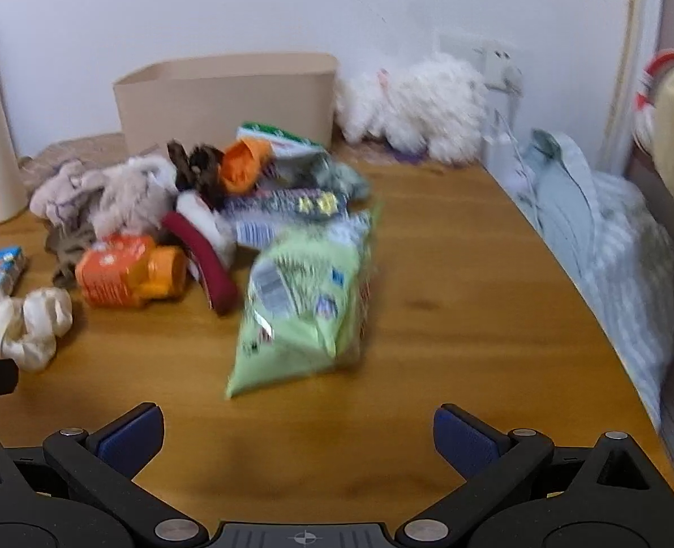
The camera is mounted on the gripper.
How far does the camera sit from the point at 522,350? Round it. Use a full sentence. The distance from the camera to the point at 522,350 is 28 centimeters.
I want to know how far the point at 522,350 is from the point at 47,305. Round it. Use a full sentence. The estimated distance from the point at 47,305 to the point at 522,350 is 34 centimeters.
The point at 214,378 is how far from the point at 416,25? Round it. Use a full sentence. The distance separating the point at 416,25 and the point at 214,378 is roughly 60 centimeters.
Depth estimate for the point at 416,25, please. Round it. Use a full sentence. Seen from the camera, the point at 416,25 lies at a depth of 58 centimeters.
